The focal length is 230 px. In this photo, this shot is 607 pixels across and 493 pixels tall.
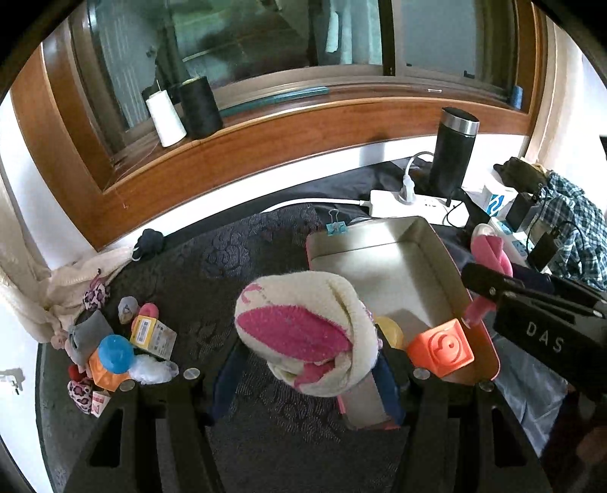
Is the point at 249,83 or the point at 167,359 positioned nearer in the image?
the point at 167,359

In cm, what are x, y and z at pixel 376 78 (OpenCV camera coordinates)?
(16.8, -45.1, 40.5)

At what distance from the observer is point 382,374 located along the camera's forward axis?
84 millimetres

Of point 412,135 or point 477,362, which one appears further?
point 412,135

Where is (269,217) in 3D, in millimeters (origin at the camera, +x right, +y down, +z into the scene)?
(-66, -88, 405)

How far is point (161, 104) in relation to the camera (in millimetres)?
257

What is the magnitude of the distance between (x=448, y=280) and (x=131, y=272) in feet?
1.82

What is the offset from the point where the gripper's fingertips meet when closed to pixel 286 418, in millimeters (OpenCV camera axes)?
(-22, 134, 89)

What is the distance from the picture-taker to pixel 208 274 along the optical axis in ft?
1.15

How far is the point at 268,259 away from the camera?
1.163 ft

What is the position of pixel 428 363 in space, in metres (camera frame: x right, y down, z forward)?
(0.118, 0.094, 0.191)

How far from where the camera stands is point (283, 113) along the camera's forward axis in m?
0.34

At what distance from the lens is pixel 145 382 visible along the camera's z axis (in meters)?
0.23

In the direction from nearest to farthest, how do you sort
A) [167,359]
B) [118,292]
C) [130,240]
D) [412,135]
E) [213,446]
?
[213,446], [167,359], [118,292], [130,240], [412,135]

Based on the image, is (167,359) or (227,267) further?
(227,267)

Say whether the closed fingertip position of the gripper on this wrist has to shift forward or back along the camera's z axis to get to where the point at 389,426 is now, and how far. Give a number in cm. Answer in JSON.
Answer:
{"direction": "forward", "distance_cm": 2.7}

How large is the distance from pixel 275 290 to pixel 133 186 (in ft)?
1.35

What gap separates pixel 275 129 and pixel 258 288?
371 millimetres

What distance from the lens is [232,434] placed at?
0.21 metres

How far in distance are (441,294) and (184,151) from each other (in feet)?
1.51

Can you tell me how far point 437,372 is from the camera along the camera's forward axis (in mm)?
182

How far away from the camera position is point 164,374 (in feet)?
0.79

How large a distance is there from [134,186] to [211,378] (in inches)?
16.50

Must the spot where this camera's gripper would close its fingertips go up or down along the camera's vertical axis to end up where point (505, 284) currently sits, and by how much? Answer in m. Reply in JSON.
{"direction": "up", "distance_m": 0.025}

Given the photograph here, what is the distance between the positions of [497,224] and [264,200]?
1.453ft

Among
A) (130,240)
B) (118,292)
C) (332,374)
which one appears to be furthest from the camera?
(130,240)

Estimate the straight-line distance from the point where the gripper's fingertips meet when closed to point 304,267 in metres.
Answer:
0.21
